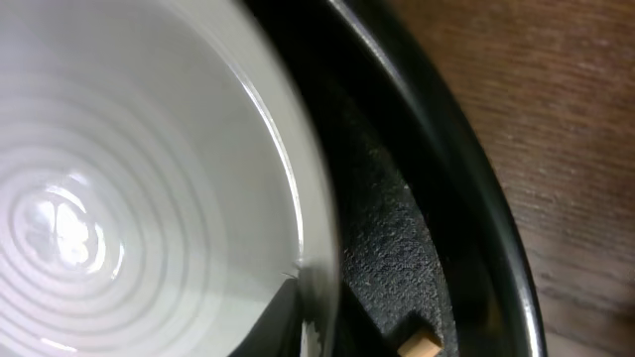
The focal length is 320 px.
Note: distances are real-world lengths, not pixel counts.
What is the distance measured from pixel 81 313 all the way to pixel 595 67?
164 mm

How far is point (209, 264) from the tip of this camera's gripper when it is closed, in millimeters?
33

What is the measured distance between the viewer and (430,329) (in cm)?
9.0

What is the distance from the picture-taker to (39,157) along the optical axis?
98 millimetres

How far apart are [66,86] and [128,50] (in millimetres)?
24

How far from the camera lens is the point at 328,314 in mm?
86

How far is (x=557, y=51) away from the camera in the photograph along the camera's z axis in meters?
0.07

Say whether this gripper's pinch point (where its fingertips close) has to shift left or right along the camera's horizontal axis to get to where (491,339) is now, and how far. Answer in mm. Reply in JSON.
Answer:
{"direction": "right", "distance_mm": 46}

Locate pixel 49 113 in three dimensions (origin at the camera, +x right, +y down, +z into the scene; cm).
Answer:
(-7.9, -1.9, 9.5)

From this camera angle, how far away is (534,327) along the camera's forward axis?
0.224 ft

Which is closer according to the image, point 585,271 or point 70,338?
point 585,271

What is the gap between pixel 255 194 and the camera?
9.1cm

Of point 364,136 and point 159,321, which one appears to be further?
point 159,321

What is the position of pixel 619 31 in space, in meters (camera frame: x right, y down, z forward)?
(0.065, -0.032, 0.069)

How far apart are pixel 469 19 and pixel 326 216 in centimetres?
5.8

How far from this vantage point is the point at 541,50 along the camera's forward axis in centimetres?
7.1

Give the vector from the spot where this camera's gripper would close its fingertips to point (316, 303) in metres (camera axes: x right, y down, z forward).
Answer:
(0.000, -0.001, -0.007)

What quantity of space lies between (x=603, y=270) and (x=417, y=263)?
1.80 inches

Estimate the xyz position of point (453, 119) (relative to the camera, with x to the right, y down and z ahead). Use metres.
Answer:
(0.027, -0.011, 0.062)

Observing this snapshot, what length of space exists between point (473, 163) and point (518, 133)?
0.073ft

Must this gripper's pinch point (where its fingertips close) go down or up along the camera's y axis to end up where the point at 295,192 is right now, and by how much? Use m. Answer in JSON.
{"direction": "up", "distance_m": 0.031}

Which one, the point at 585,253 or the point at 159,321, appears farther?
the point at 159,321

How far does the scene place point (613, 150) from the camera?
2.90 inches

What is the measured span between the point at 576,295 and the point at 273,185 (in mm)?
84

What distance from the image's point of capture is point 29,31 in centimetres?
8.8
